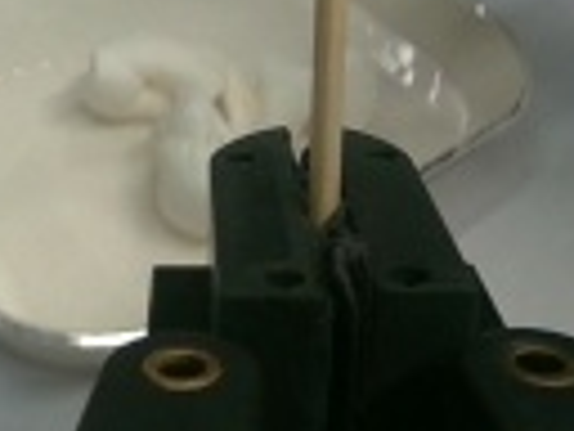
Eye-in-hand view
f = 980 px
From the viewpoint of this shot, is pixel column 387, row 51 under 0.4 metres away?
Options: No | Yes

Yes

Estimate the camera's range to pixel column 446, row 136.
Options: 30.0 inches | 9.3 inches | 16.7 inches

9.3 inches

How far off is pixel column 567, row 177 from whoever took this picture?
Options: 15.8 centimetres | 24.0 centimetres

24.0 centimetres

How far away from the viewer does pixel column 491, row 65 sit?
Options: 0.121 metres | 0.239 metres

0.239 metres

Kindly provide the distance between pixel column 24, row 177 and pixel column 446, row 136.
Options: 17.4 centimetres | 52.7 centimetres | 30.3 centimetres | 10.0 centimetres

10.0 centimetres

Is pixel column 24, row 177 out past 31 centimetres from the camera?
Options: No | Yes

No

